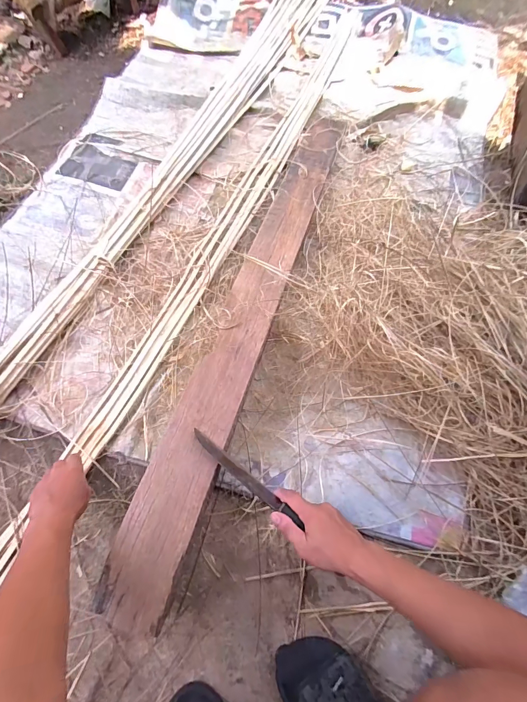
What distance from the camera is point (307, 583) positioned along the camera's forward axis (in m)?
0.59

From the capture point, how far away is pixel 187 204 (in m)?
0.99

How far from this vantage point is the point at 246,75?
1.18m

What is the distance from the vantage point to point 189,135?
1056 mm

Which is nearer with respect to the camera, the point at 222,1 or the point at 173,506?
the point at 173,506

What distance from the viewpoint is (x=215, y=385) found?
2.123 feet

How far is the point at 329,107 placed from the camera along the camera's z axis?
1166mm

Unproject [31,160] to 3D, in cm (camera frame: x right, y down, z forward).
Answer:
(-69.5, -57.1, 107.5)

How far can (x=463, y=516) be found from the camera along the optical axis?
0.63 m

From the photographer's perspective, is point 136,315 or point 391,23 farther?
point 391,23

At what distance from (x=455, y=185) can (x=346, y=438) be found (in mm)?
818

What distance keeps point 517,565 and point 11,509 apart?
2.836ft

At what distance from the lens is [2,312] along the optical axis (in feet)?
2.66

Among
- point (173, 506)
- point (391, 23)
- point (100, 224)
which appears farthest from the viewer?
point (391, 23)

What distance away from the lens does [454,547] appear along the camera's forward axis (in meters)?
0.61

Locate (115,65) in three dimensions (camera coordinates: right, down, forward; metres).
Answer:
(-0.518, -1.002, 1.256)

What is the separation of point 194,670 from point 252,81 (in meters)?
1.51

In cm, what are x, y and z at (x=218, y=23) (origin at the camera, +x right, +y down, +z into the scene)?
(-16.0, -117.6, 128.4)

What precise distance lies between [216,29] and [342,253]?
1064mm

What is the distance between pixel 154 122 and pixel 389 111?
754 millimetres

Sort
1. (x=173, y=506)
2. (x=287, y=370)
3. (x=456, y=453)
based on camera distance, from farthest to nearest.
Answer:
(x=287, y=370)
(x=456, y=453)
(x=173, y=506)

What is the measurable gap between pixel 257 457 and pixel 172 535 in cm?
20.3

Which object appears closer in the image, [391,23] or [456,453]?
[456,453]
